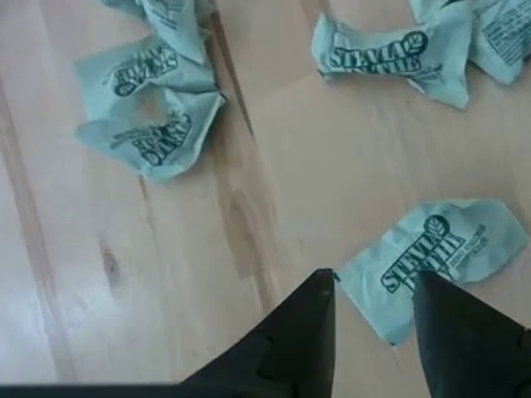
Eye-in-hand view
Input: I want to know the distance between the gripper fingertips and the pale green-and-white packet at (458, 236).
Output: roughly 46 millimetres
